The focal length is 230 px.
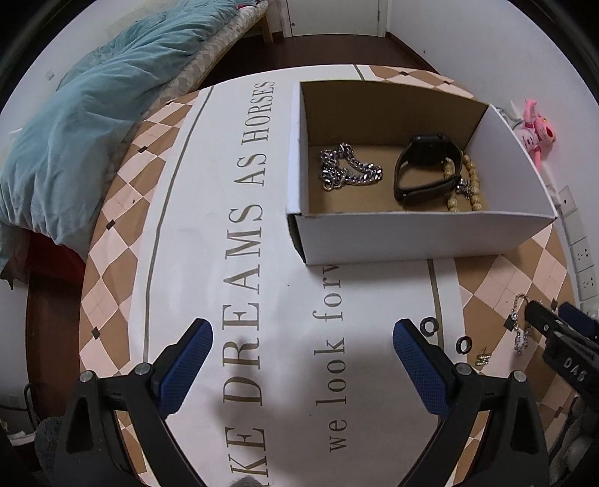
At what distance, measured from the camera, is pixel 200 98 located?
262 mm

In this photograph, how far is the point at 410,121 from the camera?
6.20 inches

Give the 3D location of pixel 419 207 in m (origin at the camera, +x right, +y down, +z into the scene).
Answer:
(0.093, -0.037, 0.161)

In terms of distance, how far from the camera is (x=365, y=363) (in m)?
0.130

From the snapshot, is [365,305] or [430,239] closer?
[430,239]

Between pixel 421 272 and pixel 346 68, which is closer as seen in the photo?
pixel 421 272

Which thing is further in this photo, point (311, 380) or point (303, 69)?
point (303, 69)

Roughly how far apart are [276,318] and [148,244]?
13.7 cm

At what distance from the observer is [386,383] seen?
0.124 meters

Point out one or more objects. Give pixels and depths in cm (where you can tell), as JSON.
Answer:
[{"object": "dark wood floor", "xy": [330, 49]}, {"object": "white door", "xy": [333, 14]}, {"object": "bed", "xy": [232, 41]}, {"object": "cardboard box", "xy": [419, 239], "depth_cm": 11.4}, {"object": "rumpled teal duvet", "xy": [93, 112]}]

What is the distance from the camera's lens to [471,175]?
0.165m

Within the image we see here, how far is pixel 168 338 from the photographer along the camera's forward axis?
14.6 centimetres

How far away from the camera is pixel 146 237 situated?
18.0cm

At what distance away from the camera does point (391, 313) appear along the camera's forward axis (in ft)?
0.459

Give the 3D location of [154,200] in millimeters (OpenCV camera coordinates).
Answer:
(-149, -54, 195)

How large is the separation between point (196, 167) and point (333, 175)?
13.6 centimetres

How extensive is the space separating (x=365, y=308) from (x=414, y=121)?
160mm

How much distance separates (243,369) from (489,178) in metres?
0.255
